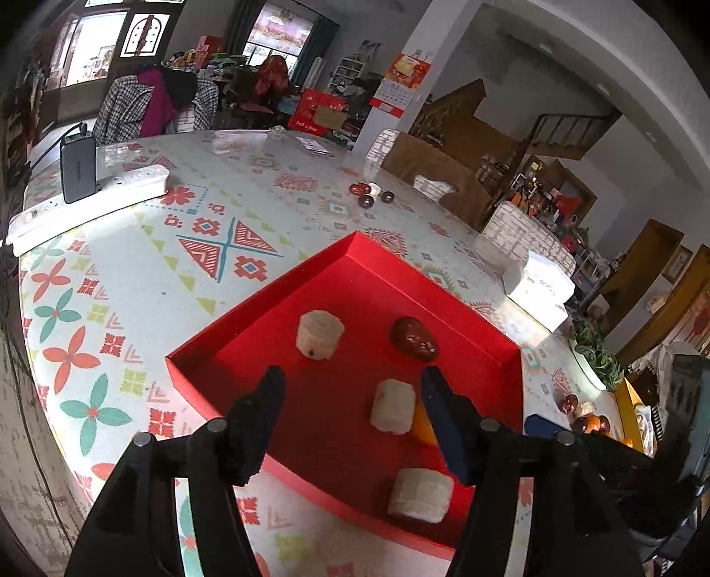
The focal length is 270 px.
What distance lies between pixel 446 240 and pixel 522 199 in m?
2.361

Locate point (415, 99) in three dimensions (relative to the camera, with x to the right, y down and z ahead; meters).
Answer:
(0.581, -1.892, 2.031)

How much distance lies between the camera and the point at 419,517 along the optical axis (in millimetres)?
108

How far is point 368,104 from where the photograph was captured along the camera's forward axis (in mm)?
2206

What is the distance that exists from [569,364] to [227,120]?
3.554 meters

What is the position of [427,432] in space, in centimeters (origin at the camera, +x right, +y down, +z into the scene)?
(4.9, 8.9, 16.2)

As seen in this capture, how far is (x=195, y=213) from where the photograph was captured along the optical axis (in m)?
0.256

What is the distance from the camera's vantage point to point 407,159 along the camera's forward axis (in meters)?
0.869

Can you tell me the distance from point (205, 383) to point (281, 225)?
0.700ft

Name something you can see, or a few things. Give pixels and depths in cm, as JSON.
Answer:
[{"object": "wrinkled dark red date", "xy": [414, 338], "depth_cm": 21.9}]

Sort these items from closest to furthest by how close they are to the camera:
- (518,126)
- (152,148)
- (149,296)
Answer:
(149,296) → (152,148) → (518,126)

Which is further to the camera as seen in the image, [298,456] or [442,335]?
[442,335]

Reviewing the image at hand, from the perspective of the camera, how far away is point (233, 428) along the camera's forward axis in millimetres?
74

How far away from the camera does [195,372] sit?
0.144 metres

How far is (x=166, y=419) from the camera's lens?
0.118 metres

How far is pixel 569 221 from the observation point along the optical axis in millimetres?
2233

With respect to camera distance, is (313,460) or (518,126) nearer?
(313,460)

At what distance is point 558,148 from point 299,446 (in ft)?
17.141
